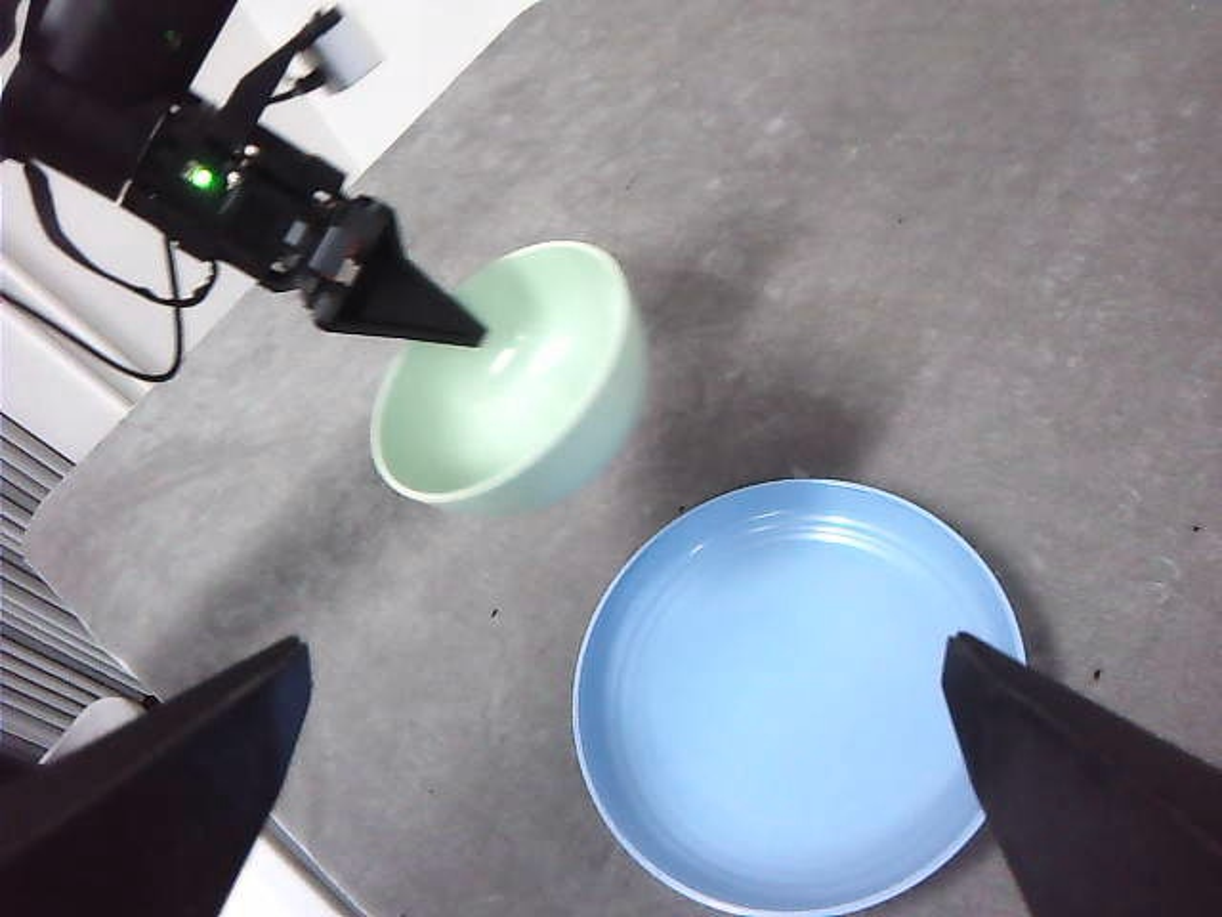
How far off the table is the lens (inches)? 15.0 inches
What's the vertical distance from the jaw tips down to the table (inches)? 10.7 inches
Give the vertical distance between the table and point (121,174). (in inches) 10.5 inches
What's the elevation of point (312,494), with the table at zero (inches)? 0.0 inches
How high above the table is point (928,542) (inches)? 0.8 inches
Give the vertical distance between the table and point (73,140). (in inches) 11.1 inches
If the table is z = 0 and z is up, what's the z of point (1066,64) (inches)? 0.0 inches
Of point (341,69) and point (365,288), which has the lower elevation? Point (365,288)
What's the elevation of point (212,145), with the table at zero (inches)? 10.1 inches
